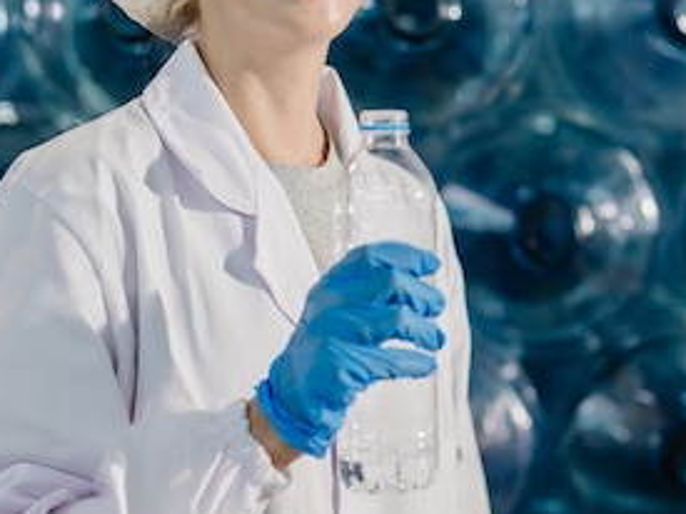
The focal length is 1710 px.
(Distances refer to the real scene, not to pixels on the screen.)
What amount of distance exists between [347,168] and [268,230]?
0.16 m

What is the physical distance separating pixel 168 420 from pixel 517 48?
1.54m

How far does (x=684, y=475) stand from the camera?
8.25 ft

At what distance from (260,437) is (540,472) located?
60.1 inches

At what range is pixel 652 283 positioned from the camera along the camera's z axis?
109 inches

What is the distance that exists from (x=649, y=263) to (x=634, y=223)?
0.11 m

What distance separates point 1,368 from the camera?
1.15 m

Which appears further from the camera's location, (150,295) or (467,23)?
(467,23)

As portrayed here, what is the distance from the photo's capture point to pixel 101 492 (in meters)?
1.13

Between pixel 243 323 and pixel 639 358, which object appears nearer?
pixel 243 323

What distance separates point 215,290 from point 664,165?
5.71 feet

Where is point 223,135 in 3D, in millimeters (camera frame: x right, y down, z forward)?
(-88, -90, 1277)

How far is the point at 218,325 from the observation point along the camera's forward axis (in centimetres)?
123

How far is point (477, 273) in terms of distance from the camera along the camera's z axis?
256 centimetres

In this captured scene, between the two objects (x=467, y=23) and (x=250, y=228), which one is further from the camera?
(x=467, y=23)

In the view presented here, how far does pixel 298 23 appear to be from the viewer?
49.8 inches

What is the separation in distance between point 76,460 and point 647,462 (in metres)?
1.54

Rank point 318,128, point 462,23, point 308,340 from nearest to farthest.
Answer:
1. point 308,340
2. point 318,128
3. point 462,23

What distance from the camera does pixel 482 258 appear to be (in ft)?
8.38

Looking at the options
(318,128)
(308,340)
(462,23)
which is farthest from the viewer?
(462,23)

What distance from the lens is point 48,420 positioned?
3.77ft

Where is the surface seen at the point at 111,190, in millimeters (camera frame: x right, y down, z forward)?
(-162, -47, 1215)

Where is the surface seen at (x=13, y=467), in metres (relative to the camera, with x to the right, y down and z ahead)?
(-0.21, 0.14, 1.14)
